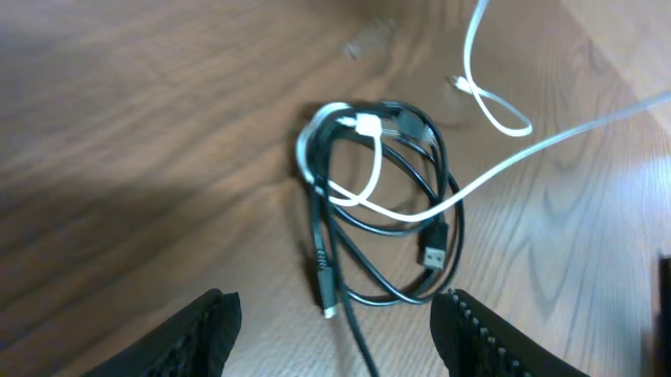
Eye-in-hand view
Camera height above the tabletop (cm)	17
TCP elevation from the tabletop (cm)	8
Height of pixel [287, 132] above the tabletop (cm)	0
